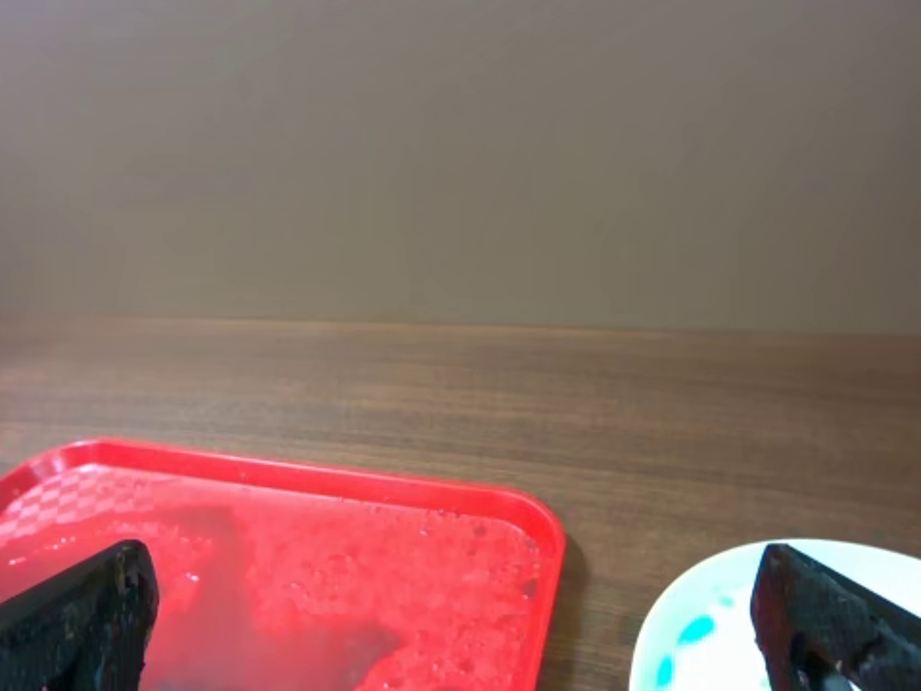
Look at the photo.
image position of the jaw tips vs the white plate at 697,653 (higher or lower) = higher
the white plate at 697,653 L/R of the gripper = right
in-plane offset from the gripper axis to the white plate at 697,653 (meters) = right: 0.106 and down: 0.166
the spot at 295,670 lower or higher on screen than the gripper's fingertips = lower
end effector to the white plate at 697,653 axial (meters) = 0.120
